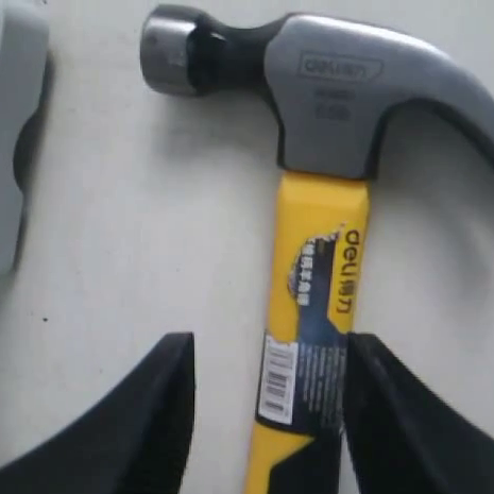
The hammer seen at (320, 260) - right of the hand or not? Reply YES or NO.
YES.
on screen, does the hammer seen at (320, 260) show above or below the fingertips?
Above.
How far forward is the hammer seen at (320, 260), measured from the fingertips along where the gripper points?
2.0 cm.
